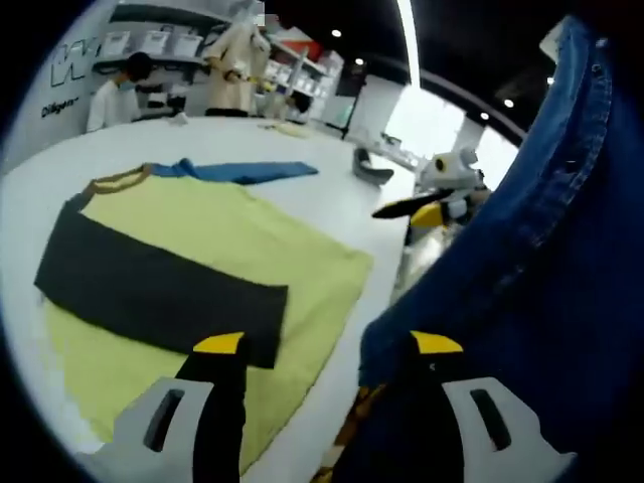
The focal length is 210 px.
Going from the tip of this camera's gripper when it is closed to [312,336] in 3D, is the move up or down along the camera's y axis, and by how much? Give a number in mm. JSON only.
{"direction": "down", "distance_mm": 34}

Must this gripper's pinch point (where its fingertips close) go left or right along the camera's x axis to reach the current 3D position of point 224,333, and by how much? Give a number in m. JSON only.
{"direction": "left", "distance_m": 0.079}

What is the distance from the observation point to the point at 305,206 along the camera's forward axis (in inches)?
15.03

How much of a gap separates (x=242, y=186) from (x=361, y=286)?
0.257m

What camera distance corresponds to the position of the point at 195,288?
6.49 inches

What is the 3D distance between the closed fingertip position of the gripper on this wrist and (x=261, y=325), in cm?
7.0

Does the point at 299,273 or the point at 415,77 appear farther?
the point at 415,77

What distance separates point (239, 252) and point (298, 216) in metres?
0.137

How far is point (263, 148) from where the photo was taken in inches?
25.15

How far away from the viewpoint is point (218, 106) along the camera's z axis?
1.084m

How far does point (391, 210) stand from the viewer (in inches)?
13.67

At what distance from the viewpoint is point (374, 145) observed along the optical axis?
312.0cm

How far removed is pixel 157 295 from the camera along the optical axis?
0.139m

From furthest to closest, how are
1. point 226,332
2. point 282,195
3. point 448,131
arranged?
1. point 448,131
2. point 282,195
3. point 226,332

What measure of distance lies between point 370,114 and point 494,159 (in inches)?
133.10

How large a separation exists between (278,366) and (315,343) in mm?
42

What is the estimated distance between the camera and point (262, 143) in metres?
0.694

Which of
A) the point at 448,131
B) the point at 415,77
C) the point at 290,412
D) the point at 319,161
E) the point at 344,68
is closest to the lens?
the point at 290,412

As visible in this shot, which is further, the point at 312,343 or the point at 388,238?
the point at 388,238

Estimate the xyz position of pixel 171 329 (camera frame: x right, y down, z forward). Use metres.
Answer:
(-0.122, 0.069, 0.124)

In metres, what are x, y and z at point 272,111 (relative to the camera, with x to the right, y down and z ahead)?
(-0.613, -1.460, 2.015)

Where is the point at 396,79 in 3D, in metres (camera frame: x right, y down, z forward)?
(1.798, -4.149, 4.102)

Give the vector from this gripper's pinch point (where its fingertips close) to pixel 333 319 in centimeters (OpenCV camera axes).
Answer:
(0.9, 2.6, 7.7)

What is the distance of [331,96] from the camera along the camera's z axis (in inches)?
171.51

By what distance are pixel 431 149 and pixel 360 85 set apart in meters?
3.887

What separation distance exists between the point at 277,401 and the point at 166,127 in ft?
3.157

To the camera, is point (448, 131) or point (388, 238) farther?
point (448, 131)
